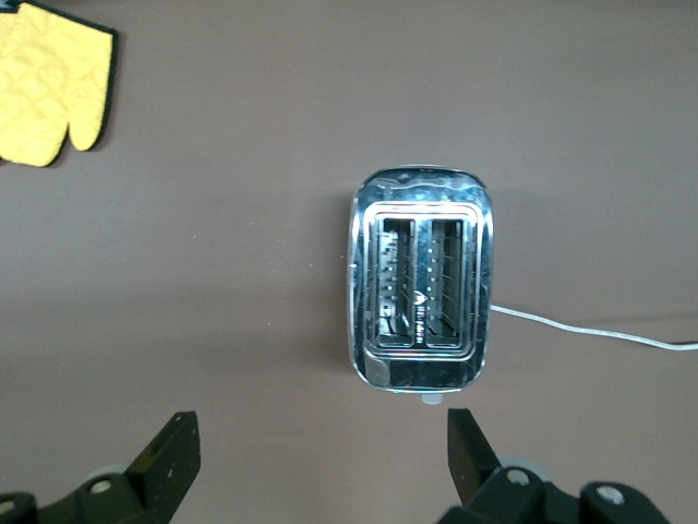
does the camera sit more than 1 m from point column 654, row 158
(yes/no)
No
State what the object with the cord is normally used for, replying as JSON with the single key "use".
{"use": "toasting slices of bread"}
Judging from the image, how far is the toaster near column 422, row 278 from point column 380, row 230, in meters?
0.069 m
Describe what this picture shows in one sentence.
A shiny chrome two-slot toaster with a white cord sits on a plain grey-brown surface, with part of a yellow oven mitt at the top left and dark gripper fingers at the bottom.
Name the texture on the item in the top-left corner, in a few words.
Quilted stitching
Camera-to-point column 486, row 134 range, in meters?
0.621 m
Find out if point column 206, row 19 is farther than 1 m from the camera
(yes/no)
No
